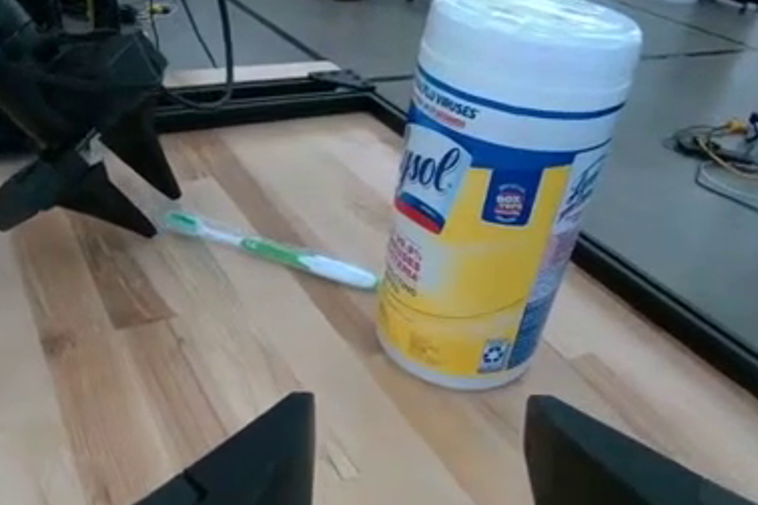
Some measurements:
### A gripper sweeps horizontally across the image from the right edge to the left edge. Which does it pass first, the toothbrush seen at column 183, row 223 or the white cap seen at column 530, row 47?
the white cap

### If the wrist rolled 180 degrees so the camera is upside down, would the toothbrush seen at column 183, row 223 show up to the left or right of the white cap seen at column 530, row 47?
right

### If the camera fired its flash, would the white cap seen at column 530, row 47 catch less of that light than the toothbrush seen at column 183, row 223?
no

